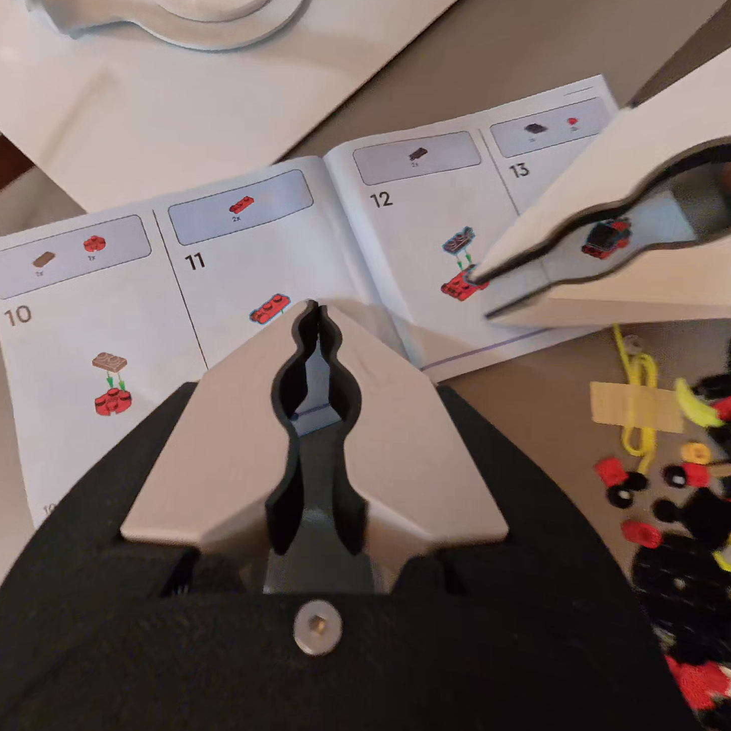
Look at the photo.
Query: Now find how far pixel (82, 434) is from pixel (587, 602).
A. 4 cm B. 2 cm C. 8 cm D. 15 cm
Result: D
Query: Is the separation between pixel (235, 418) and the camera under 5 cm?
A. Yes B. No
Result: B
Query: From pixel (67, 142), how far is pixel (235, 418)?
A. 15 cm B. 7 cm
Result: A
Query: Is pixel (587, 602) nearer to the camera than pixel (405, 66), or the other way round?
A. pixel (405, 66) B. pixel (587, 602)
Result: B
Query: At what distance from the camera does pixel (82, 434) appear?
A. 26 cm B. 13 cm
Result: B
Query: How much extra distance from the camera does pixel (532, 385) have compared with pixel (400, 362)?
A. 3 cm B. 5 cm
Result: B
